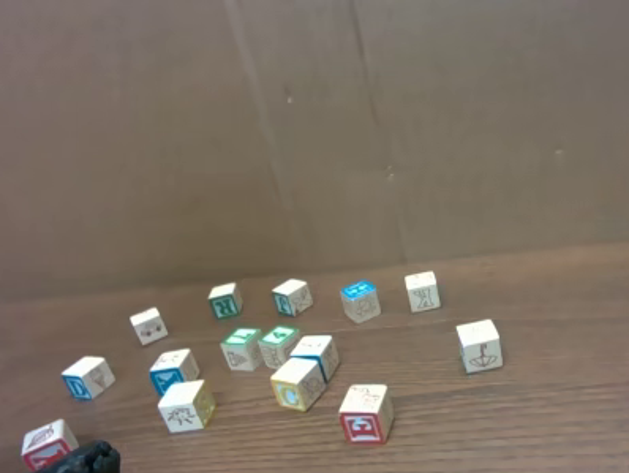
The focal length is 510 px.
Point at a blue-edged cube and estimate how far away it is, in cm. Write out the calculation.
Location: (87, 377)
Edges: (77, 360), (99, 393)
Span in pixels = sqrt((99 - 77)**2 + (393 - 360)**2) = 40 px
Physical span ~ 4.0 cm
Depth = focal length * physical span / span in pixels = 510 * 4.0 / 40 = 51.0 cm
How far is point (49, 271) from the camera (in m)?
0.86
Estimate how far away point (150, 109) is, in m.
0.66
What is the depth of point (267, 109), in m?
0.61
